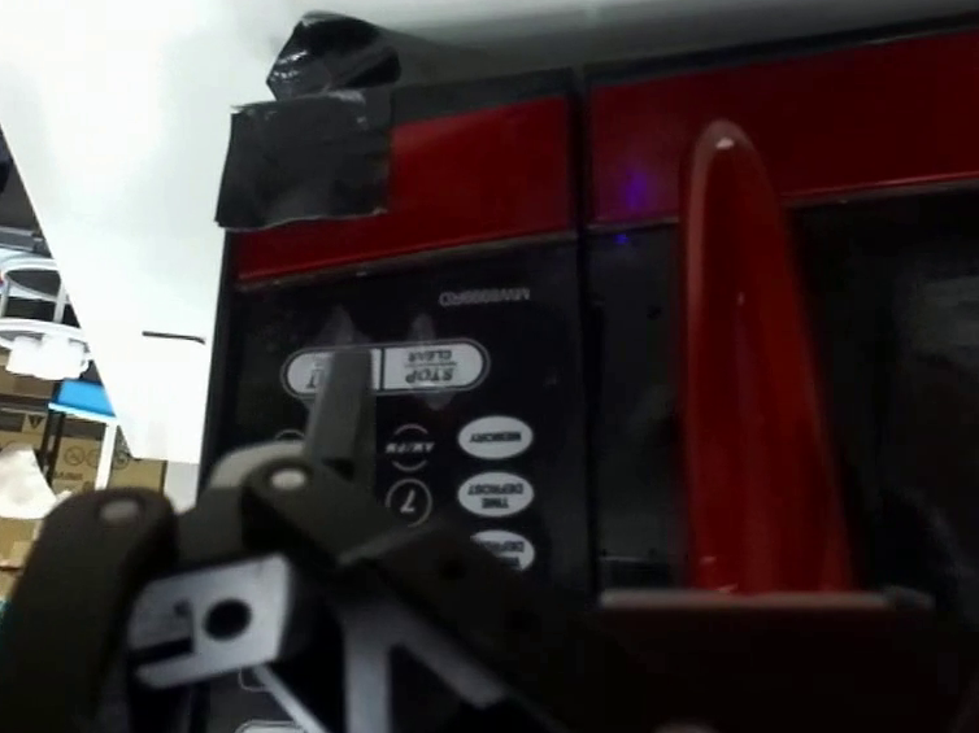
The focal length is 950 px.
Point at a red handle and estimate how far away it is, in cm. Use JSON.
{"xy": [752, 374], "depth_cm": 18.1}
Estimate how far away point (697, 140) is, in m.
0.21
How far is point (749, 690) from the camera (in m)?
0.08
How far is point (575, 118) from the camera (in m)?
0.25
